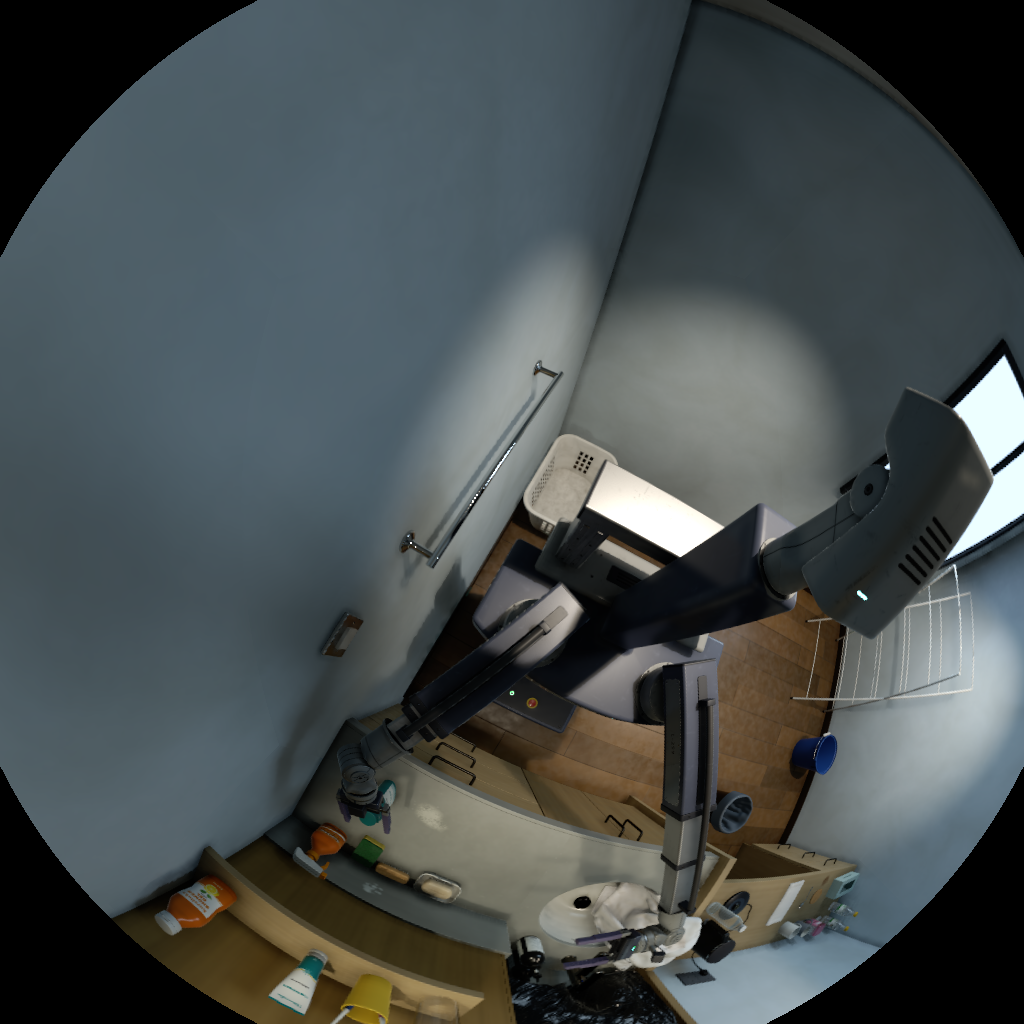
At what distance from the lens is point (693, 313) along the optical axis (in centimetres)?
108.8

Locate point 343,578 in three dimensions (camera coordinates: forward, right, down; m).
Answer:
(0.459, -0.248, 0.098)

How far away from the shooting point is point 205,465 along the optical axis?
176 millimetres

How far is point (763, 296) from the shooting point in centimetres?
85.6

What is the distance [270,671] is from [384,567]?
283mm

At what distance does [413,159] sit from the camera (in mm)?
170

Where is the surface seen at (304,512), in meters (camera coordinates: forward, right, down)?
(0.315, -0.217, 0.001)

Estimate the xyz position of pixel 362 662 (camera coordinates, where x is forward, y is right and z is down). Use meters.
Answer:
(0.695, -0.346, 0.349)

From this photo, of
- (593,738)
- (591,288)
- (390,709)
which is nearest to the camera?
(591,288)

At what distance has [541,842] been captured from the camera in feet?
2.091

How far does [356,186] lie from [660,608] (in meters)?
0.593

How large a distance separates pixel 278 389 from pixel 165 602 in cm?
19.7

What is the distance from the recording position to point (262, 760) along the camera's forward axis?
376 millimetres

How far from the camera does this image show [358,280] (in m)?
0.222

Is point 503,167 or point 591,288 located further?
point 591,288

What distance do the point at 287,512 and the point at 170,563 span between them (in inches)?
5.26

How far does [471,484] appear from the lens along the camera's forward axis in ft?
2.847

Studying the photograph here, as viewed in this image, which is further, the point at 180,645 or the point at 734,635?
the point at 734,635

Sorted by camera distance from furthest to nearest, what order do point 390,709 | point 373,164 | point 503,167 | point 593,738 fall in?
point 593,738
point 390,709
point 503,167
point 373,164

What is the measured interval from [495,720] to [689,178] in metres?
2.399

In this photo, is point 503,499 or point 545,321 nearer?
point 545,321

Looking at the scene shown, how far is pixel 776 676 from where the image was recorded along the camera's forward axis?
1.655m

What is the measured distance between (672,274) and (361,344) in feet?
4.234
